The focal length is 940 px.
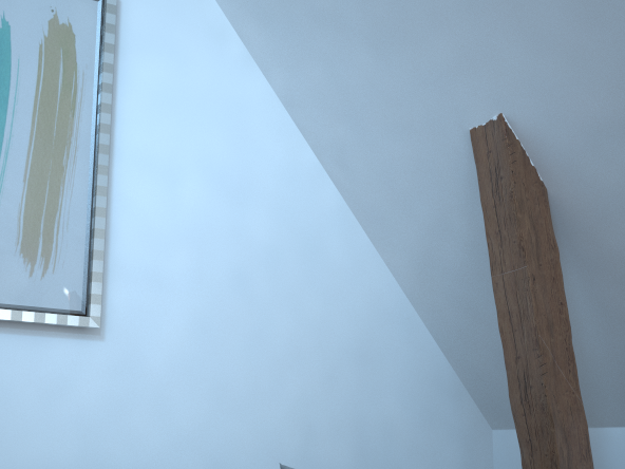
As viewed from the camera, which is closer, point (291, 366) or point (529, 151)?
point (529, 151)

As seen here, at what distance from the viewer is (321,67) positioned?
3.33 metres

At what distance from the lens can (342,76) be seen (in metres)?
3.29

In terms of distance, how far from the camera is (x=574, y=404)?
9.35 ft

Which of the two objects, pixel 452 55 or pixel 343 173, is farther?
pixel 343 173

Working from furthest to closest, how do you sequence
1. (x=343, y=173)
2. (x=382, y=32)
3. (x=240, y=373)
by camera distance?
1. (x=343, y=173)
2. (x=240, y=373)
3. (x=382, y=32)

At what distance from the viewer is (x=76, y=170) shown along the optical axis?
9.94 ft

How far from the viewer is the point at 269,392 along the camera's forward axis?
3312 millimetres

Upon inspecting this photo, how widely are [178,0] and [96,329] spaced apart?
1.25 m

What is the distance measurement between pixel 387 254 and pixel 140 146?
107 centimetres

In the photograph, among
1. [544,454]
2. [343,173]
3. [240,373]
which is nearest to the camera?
[544,454]

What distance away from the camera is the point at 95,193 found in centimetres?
305

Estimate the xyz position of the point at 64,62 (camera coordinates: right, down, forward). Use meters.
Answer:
(-0.82, -0.57, 3.08)

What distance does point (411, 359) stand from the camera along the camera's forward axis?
12.1ft

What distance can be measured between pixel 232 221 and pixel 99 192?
524mm

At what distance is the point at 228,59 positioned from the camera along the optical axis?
3.49 meters

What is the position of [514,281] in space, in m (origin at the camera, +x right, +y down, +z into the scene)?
(0.62, 0.14, 2.89)

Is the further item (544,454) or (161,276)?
(161,276)

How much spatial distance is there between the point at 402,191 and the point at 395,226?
0.18 meters

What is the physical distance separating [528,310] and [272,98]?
130 centimetres

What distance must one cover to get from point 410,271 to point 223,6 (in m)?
1.23

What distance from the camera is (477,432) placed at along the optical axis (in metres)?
3.82

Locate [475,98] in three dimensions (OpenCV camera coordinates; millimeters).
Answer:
(506, -422, 2957)
